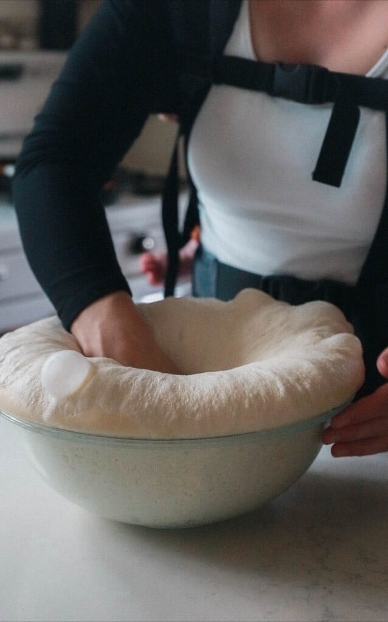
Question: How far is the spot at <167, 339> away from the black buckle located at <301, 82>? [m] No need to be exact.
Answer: Best guess: 0.32 metres.

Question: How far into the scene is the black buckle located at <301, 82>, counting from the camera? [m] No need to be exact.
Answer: Its depth is about 1.11 metres.

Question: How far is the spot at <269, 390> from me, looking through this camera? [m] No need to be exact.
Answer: It's about 0.87 metres away.

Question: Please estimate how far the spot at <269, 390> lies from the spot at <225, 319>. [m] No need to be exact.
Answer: Around 0.22 metres.

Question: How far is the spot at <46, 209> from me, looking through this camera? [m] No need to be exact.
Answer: Its depth is about 1.10 metres.

